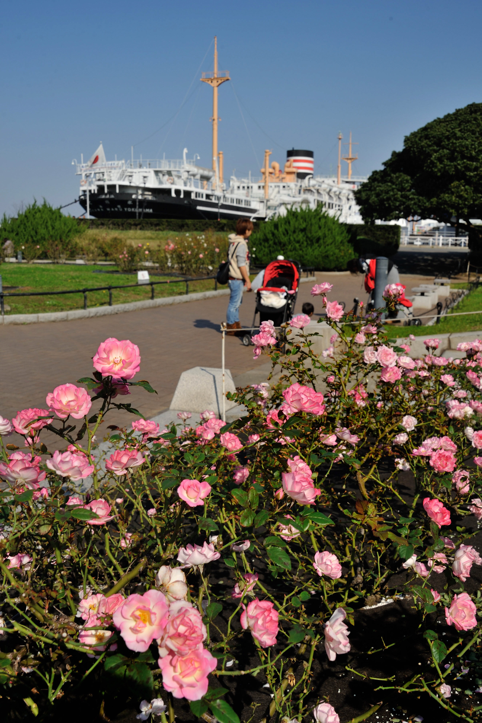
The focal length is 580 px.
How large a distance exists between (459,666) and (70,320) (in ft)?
34.8

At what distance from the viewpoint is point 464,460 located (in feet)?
11.3

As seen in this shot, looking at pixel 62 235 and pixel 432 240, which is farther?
pixel 432 240

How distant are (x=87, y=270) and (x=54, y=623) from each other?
2170 centimetres

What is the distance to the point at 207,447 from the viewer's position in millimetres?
2406

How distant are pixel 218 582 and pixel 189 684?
1.71 m

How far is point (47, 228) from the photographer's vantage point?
90.3 ft

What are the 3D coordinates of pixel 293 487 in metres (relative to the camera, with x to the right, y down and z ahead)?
(0.15, 0.36, 1.64)

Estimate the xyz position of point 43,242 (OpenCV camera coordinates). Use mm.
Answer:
(-9293, -5609, 27141)

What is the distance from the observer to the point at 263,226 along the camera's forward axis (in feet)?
78.3

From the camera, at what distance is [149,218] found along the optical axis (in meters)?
58.3

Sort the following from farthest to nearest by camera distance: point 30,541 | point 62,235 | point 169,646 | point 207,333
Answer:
point 62,235 > point 207,333 > point 30,541 > point 169,646

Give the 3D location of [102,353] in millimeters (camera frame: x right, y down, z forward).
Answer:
(-401, -23, 1672)

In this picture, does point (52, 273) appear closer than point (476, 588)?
No

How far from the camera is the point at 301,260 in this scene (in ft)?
75.6

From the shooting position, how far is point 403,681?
218 centimetres

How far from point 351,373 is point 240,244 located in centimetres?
565

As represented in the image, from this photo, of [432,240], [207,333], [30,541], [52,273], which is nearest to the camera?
[30,541]

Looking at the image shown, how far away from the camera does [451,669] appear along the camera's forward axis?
1.87m

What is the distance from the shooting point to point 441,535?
2316 mm

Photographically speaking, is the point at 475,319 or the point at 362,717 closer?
the point at 362,717

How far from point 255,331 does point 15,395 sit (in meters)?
4.78

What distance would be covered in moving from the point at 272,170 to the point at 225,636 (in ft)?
246
